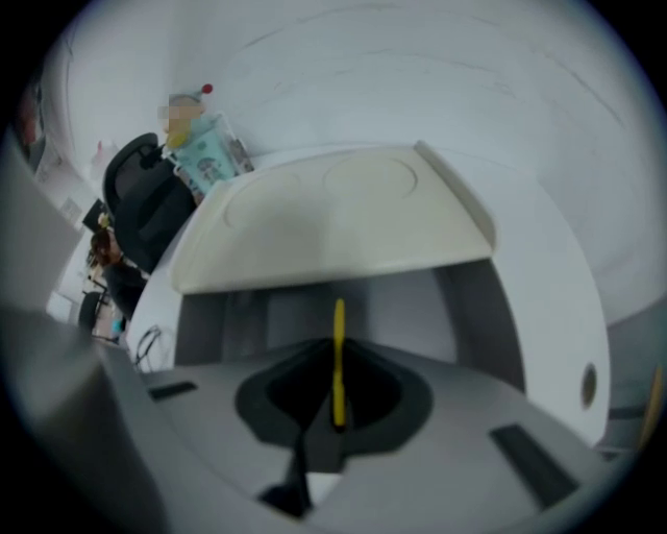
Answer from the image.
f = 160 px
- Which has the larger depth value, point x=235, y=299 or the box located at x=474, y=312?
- Point x=235, y=299
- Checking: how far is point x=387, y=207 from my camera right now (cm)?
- 9.9 centimetres
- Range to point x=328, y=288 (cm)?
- 14.6 centimetres
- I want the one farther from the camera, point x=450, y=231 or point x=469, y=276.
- Point x=469, y=276
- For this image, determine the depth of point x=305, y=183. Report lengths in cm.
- 12.4 centimetres
